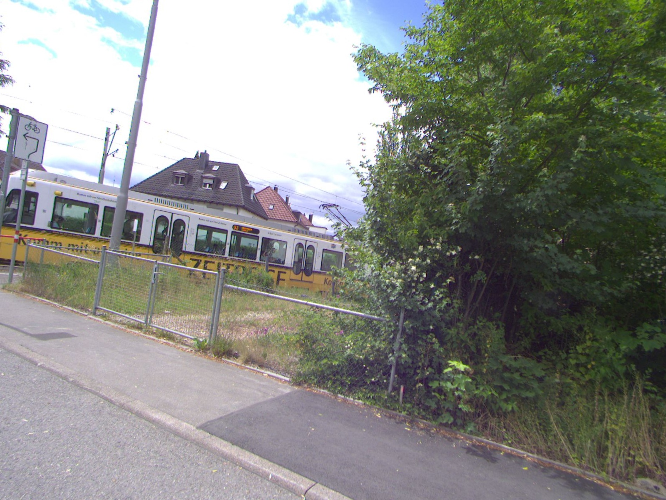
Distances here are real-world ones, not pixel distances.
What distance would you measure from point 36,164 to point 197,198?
35118 mm

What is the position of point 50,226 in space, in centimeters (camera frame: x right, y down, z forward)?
(-1195, -95, 1689)

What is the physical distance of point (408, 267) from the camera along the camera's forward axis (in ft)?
16.7

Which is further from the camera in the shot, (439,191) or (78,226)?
(78,226)

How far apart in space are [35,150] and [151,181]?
127ft

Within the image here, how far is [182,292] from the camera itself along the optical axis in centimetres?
1062

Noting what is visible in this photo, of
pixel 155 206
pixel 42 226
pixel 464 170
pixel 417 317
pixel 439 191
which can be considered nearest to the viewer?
pixel 464 170

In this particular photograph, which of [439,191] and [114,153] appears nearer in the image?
[439,191]

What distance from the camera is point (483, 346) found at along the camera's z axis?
14.7 feet

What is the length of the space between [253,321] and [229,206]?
33.0 metres

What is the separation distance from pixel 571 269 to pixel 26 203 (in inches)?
672

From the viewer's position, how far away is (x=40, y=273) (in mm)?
8390

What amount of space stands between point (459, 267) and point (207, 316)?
232 inches

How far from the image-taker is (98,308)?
6.99 meters

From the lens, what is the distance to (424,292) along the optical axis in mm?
4614

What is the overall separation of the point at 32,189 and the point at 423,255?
15.6 m

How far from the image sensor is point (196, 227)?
20.7 metres

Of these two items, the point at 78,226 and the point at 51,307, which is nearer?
the point at 51,307

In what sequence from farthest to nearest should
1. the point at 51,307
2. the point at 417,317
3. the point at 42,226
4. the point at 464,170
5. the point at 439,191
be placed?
the point at 42,226
the point at 51,307
the point at 439,191
the point at 417,317
the point at 464,170

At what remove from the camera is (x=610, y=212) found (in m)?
4.40

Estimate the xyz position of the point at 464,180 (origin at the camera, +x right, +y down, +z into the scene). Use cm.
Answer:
(132, -67, 422)

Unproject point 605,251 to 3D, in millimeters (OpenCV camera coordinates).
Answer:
(4226, 18, 6571)

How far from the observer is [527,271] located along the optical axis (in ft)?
15.4
